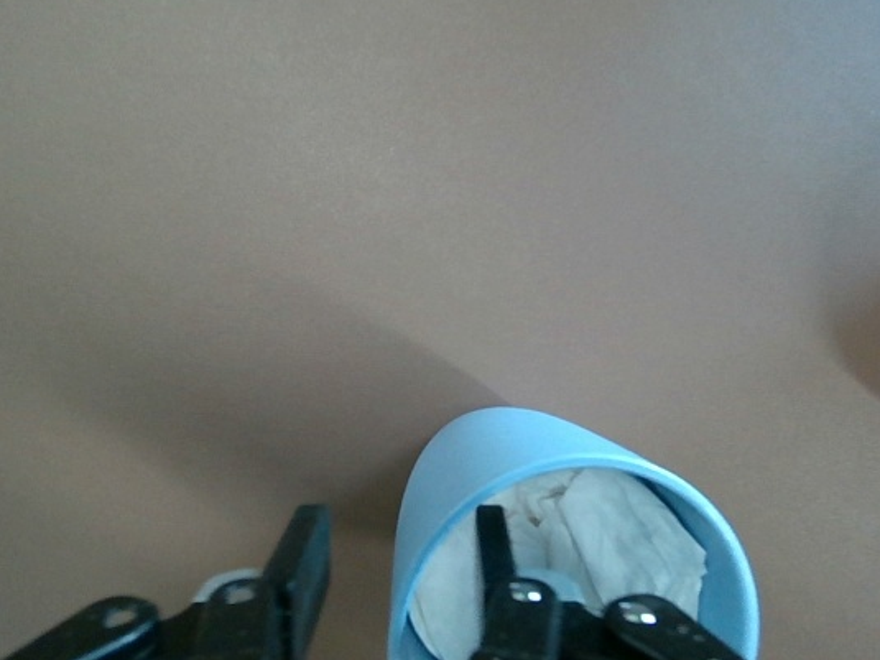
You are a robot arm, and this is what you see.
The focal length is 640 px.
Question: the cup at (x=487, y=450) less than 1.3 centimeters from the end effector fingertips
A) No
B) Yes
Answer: A

